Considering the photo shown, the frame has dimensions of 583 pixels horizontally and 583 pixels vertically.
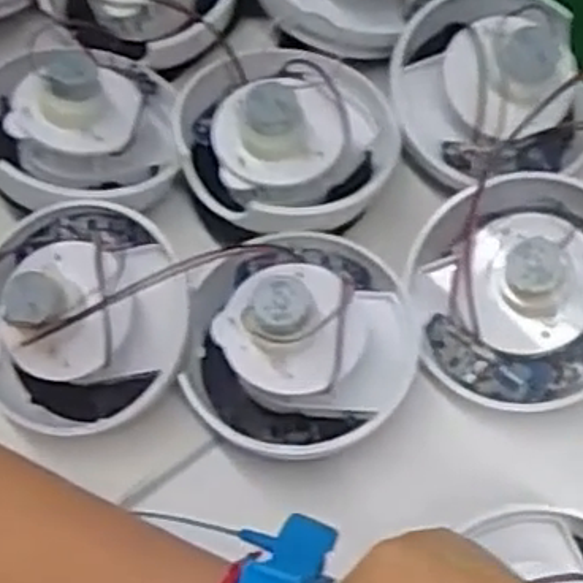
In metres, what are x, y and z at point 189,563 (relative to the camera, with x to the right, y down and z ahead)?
(-0.038, 0.101, 0.371)

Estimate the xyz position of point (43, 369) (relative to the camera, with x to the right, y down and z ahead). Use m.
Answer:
(-0.109, 0.034, 0.441)

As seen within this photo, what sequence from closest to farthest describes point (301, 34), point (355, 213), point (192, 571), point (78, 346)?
point (192, 571), point (78, 346), point (355, 213), point (301, 34)

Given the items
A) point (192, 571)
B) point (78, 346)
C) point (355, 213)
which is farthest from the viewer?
point (355, 213)

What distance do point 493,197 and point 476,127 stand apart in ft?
0.136

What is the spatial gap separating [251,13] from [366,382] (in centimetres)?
24.1

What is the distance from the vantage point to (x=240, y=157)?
0.478 meters

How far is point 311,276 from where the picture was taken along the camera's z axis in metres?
0.452

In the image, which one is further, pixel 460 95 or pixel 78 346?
pixel 460 95

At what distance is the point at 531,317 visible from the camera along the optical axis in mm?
436

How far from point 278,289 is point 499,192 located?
0.394 ft

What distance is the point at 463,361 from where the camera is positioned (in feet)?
1.507

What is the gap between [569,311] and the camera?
17.22 inches

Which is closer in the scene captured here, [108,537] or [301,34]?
[108,537]

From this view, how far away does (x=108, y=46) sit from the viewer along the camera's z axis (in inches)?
21.44

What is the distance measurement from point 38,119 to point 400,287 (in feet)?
0.615

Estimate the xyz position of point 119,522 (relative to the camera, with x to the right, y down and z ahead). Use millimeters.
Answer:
(-67, 90, 388)

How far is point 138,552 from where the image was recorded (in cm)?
37.5

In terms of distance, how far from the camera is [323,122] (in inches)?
19.16

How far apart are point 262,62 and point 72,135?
0.103 metres

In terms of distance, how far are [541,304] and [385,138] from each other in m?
0.130

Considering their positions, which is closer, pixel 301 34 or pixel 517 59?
pixel 517 59

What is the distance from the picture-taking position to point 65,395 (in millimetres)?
469
